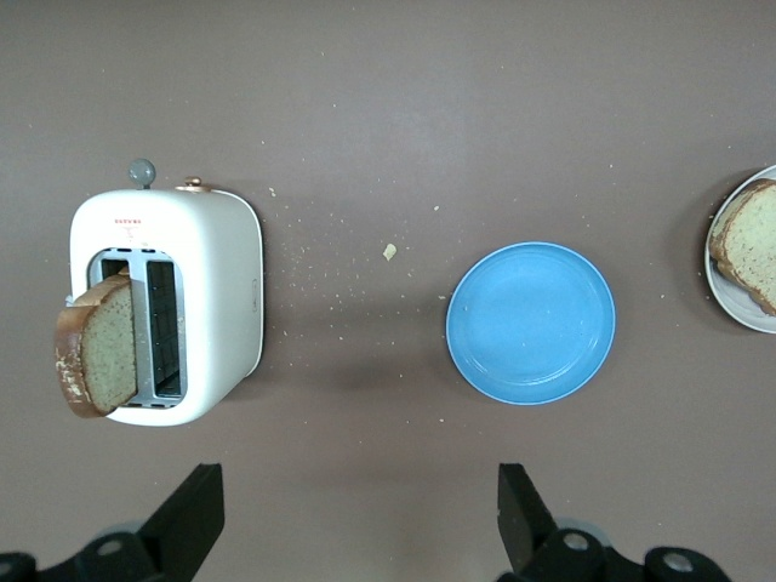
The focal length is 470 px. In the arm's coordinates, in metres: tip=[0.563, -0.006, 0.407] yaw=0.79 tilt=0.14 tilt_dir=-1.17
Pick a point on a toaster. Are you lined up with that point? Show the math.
Toaster: at (187, 241)
Going straight down, the gripper lands at: (401, 273)
Offset right in the image: about -0.181 m
Offset up in the image: about 0.058 m
Image right, in the arm's axes = (cos(yaw), sin(yaw)) = (cos(0.79), sin(0.79)) = (0.704, 0.710)
Image up, in the arm's axes = (-sin(yaw), cos(yaw)) = (-0.710, 0.704)
Move = offset right * image right + offset up * image up = -0.181 * (0.704, 0.710) + 0.058 * (-0.710, 0.704) = (-0.169, -0.088) m
Goal = tip + move = (0.563, -0.006) + (-0.169, -0.088) = (0.394, -0.094) m
Length of the move = sqrt((-0.169)^2 + (-0.088)^2) = 0.191 m
Lined up (within 0.02 m)? 0.191 >= 0.02, so no
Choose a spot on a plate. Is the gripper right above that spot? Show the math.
Plate: at (531, 308)
Going straight down, the gripper lands at: (401, 273)
Offset right in the image: about 0.157 m
Offset up in the image: about -0.044 m
Image right, in the arm's axes = (cos(yaw), sin(yaw)) = (cos(0.79), sin(0.79)) = (0.704, 0.710)
Image up, in the arm's axes = (-sin(yaw), cos(yaw)) = (-0.710, 0.704)
Move = offset right * image right + offset up * image up = 0.157 * (0.704, 0.710) + (-0.044) * (-0.710, 0.704) = (0.142, 0.080) m
Goal = tip + move = (0.563, -0.006) + (0.142, 0.080) = (0.705, 0.074) m
Length of the move = sqrt(0.142^2 + 0.080^2) = 0.163 m
Lined up (within 0.02 m)? 0.163 >= 0.02, so no
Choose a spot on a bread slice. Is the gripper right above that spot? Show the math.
Bread slice: at (95, 330)
Going straight down, the gripper lands at: (401, 273)
Offset right in the image: about -0.238 m
Offset up in the image: about -0.006 m
Image right, in the arm's axes = (cos(yaw), sin(yaw)) = (cos(0.79), sin(0.79)) = (0.704, 0.710)
Image up, in the arm's axes = (-sin(yaw), cos(yaw)) = (-0.710, 0.704)
Move = offset right * image right + offset up * image up = -0.238 * (0.704, 0.710) + (-0.006) * (-0.710, 0.704) = (-0.163, -0.173) m
Goal = tip + move = (0.563, -0.006) + (-0.163, -0.173) = (0.400, -0.179) m
Length of the move = sqrt((-0.163)^2 + (-0.173)^2) = 0.238 m
Lined up (within 0.02 m)? 0.238 >= 0.02, so no
